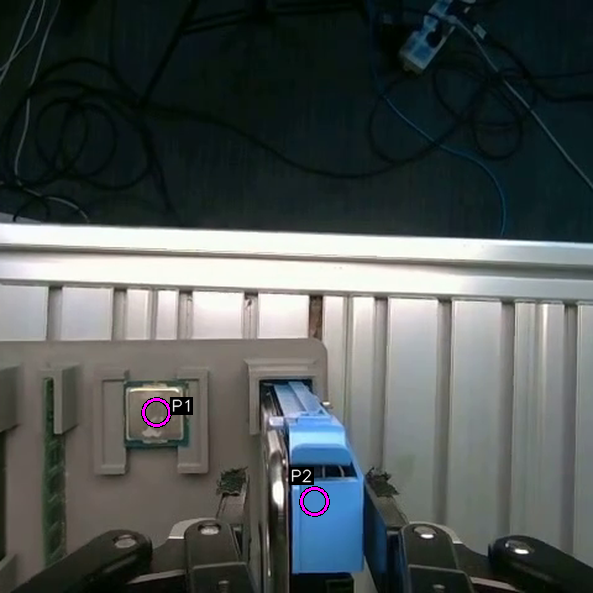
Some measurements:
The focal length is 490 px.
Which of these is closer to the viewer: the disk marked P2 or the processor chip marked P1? The disk
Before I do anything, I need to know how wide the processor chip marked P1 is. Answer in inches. About 1.4 inches
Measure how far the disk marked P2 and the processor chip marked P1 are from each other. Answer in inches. About 6.2 inches
